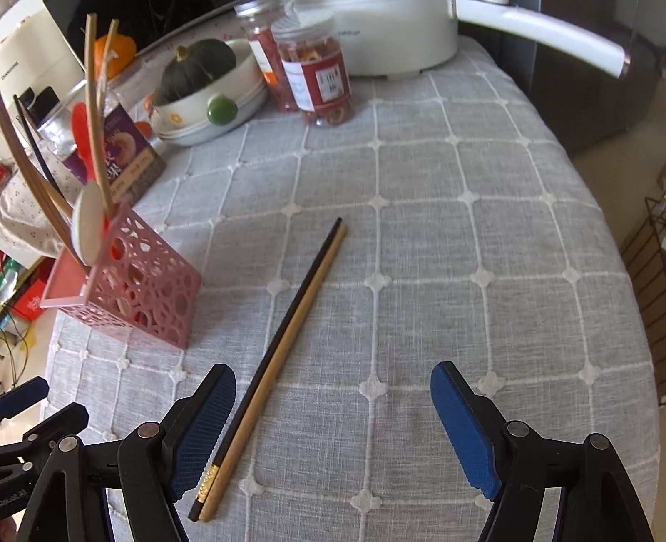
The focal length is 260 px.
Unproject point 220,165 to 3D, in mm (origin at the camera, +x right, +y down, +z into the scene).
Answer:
(-125, -125, 303)

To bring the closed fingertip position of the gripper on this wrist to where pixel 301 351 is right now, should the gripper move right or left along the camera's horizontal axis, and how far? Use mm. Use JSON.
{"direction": "left", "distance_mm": 22}

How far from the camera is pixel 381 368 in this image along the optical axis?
0.587ft

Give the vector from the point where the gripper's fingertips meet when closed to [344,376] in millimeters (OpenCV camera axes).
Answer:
(5, 23, 53)

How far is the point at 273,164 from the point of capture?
11.18 inches

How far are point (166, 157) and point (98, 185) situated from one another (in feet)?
0.840

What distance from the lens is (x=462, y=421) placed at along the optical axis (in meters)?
0.082

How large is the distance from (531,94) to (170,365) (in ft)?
1.956

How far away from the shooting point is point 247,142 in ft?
1.017

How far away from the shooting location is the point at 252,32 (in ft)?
0.752

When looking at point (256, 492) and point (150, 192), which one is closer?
point (256, 492)

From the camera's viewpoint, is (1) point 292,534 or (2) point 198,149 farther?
(2) point 198,149

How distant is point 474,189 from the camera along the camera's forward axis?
0.727 feet

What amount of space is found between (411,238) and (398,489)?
16.8 centimetres

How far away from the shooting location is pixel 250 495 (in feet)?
0.509

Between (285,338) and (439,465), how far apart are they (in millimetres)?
125

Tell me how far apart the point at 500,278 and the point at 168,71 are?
0.414 m

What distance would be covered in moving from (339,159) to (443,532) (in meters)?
0.299

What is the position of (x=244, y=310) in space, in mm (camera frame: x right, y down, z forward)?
(-66, 23, 218)

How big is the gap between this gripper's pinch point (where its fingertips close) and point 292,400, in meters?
0.071

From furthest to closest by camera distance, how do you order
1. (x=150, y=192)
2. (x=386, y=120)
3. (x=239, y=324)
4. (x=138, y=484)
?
(x=150, y=192)
(x=386, y=120)
(x=239, y=324)
(x=138, y=484)

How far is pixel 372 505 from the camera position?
140 mm

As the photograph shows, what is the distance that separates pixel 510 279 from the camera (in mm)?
184

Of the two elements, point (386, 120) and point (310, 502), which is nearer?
point (310, 502)

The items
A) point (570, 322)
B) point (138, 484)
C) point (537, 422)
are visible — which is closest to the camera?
point (138, 484)

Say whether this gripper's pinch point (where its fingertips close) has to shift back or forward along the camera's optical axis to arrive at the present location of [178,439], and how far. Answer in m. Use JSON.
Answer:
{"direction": "back", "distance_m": 0.062}

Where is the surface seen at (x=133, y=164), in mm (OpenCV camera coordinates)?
(-240, -137, 288)
